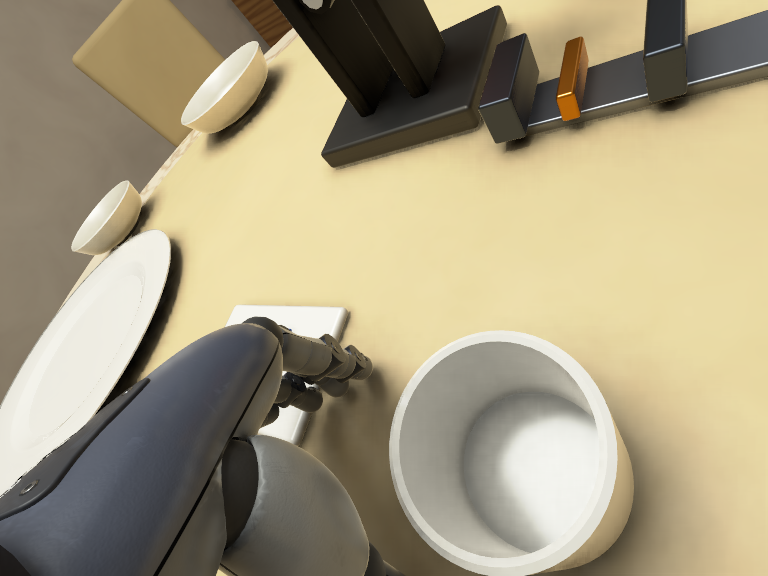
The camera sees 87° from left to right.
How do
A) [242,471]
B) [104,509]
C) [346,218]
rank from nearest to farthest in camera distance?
[104,509]
[242,471]
[346,218]

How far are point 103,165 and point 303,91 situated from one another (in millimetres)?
2594

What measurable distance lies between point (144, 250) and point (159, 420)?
526mm

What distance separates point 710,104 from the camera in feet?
0.643

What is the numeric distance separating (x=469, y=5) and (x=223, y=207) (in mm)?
342

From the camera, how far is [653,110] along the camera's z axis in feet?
0.697

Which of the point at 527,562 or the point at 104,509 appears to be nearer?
the point at 104,509

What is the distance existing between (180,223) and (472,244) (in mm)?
456

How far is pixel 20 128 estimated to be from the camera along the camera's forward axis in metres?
2.188

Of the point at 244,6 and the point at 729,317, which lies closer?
the point at 729,317

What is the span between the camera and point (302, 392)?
8.31 inches

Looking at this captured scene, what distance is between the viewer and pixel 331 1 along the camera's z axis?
266mm

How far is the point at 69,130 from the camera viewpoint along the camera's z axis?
2358 millimetres

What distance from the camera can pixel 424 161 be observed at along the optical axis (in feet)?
0.998

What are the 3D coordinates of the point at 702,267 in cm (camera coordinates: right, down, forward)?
(12.9, -0.8, 16.3)

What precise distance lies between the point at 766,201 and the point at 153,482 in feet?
0.739

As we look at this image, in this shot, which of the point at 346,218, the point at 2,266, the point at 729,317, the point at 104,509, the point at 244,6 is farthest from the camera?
the point at 244,6

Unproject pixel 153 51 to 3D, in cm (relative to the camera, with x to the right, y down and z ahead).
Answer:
(-97.0, -99.5, 169.4)

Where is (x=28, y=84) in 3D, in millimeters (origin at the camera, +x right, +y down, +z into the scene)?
(-1958, -1121, 2217)

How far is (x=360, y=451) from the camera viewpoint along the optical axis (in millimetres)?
210

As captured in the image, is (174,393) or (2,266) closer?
(174,393)

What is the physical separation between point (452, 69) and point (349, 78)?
8.1 centimetres

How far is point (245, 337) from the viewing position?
121mm
